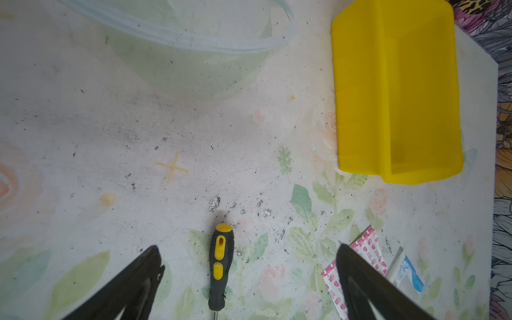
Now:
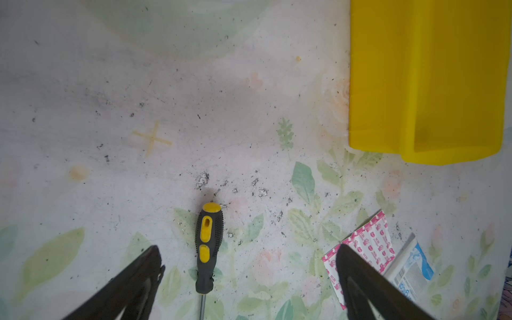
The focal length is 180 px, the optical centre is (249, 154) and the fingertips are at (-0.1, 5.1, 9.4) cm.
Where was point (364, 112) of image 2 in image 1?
[350, 141]
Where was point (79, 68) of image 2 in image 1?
[115, 110]
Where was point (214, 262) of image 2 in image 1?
[226, 279]
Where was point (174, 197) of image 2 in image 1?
[190, 219]
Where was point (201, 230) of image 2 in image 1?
[215, 248]
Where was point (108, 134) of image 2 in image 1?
[136, 165]
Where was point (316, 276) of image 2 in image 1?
[317, 291]
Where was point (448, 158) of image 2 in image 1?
[420, 178]
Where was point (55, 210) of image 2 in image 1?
[85, 234]
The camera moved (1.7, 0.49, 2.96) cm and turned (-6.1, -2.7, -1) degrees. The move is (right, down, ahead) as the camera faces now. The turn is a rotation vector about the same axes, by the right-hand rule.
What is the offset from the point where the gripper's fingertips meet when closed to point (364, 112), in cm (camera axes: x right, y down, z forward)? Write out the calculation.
In image 1: (350, 141)
Lens distortion: small, but non-square pixels can throw off triangulation
Depth ≈ 21.4 cm
Right of the camera ≈ 13.7 cm
Down from the camera ≈ -4.6 cm
Offset = (right, down, depth) - fingertips = (13.7, -4.6, 21.4) - (-0.1, 5.1, 9.4) = (13.8, -9.7, 12.0) cm
Would the fingertips close on that exact spot? no
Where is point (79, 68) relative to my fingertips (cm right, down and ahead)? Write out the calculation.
In image 1: (115, 110)
Lens distortion: small
Corrected for the turn = (115, 110) rotated by (6.1, 2.7, 1) degrees = (125, 89)
Disparity in x = 125 - 79 = 46 px
Pixels from centre = 125 - 249 = -124 px
Depth = (focal length × move right - pixels from centre × move ahead) / disparity = (180 × 1.7 - (-124) × 2.96) / 46 = (306 - (-367.04)) / 46 = 673.04 / 46 = 14.6 cm
Right of the camera ≈ -13.9 cm
Down from the camera ≈ -6.5 cm
Offset = (right, down, depth) - fingertips = (-13.9, -6.5, 14.6) - (-0.1, 5.1, 9.4) = (-13.8, -11.6, 5.2) cm
Would the fingertips close on that exact spot? no
